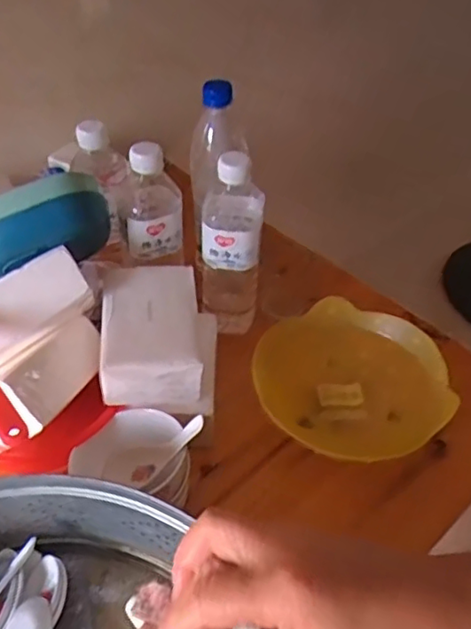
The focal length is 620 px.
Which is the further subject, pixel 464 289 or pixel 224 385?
pixel 464 289

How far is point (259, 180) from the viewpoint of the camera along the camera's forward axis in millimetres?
1279

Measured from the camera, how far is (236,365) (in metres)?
0.67

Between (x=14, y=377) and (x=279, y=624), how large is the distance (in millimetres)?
313

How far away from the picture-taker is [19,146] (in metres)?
0.78

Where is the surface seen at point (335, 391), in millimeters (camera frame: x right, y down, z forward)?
(101, 78, 626)

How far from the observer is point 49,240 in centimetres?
55.1

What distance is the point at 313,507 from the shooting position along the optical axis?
23.56 inches

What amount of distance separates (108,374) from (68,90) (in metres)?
0.40

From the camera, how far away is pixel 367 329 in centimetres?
65.5

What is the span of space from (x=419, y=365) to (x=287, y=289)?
185 millimetres

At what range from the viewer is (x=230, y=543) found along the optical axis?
12.15 inches

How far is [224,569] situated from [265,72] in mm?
788

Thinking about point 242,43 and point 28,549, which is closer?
point 28,549

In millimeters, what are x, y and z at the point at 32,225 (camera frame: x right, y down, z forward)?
(-181, -79, 541)

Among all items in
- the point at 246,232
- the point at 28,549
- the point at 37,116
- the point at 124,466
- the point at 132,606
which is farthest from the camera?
the point at 37,116

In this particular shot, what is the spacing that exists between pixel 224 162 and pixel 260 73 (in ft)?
1.42

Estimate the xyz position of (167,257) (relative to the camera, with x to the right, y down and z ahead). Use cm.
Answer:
(-7.2, -6.0, 64.6)

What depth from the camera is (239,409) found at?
64.9 centimetres

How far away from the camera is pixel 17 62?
0.71 m

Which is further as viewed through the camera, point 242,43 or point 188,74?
point 188,74

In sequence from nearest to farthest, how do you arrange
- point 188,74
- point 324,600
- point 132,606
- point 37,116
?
point 324,600
point 132,606
point 37,116
point 188,74

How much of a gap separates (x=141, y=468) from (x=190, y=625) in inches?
9.88
